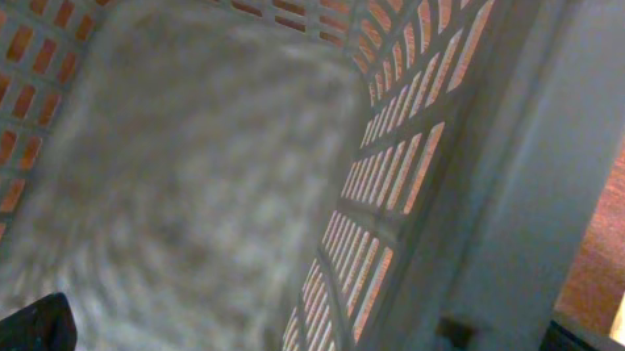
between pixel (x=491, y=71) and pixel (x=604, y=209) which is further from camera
Pixel (x=604, y=209) is more distant.
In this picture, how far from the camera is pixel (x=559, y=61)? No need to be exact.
About 71 millimetres from the camera.
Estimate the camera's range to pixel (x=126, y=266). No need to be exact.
It's about 284 millimetres away.
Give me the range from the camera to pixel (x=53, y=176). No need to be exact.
Close to 286 millimetres.
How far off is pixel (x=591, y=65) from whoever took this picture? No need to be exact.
Approximately 72 millimetres.
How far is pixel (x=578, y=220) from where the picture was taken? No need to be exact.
74 millimetres or so.
